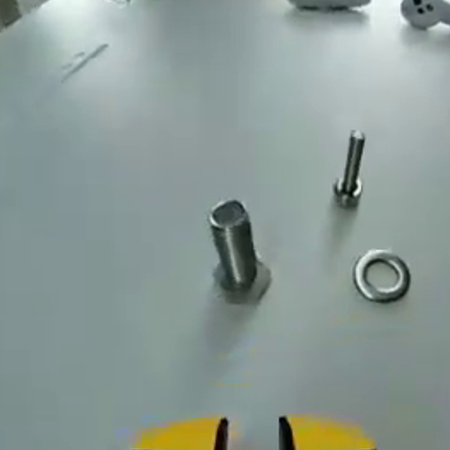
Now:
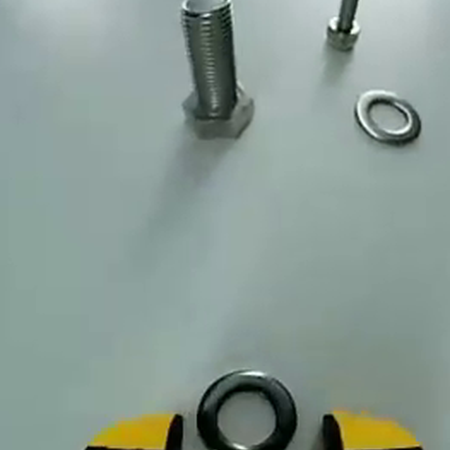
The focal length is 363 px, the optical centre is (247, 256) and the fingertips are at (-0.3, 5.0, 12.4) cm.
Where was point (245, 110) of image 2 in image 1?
[263, 280]
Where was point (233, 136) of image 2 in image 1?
[253, 302]
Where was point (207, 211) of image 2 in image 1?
[230, 369]
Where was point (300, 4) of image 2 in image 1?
[312, 141]
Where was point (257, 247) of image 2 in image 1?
[267, 396]
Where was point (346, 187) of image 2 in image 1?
[342, 345]
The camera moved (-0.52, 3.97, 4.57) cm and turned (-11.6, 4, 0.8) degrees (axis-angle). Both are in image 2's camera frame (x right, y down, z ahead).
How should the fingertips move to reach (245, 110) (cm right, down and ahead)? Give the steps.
Match in image 1: (263, 280)
Lens distortion: too large to triangulate
Depth ≈ 16.3 cm
Right of the camera ≈ -0.1 cm
Down from the camera ≈ -6.9 cm
From the fingertips = (right, down, depth) - fingertips = (-0.1, -6.9, 16.3) - (-0.3, 5.0, 12.4) = (0.2, -11.9, 3.9) cm
If I closed now, would that point be between the fingertips? no
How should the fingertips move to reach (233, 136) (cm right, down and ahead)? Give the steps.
Match in image 1: (253, 302)
Lens distortion: small
Corrected for the turn = (253, 302) rotated by (11.6, -4, -0.8) degrees = (228, 228)
Disparity in y = 228 - 136 = 92 px
Pixels from centre = 228 - 256 = -28 px
Depth = (focal length · move down - pixels from centre · move ahead) / disparity = (363 · 3.97 - (-28) · 4.57) / 92 = (1441.11 - (-127.96)) / 92 = 1569.07 / 92 = 17.1 cm
Right of the camera ≈ -0.7 cm
Down from the camera ≈ -5.9 cm
From the fingertips = (right, down, depth) - fingertips = (-0.7, -5.9, 17.1) - (-0.3, 5.0, 12.4) = (-0.4, -10.9, 4.7) cm
If I closed now, would that point be between the fingertips? no
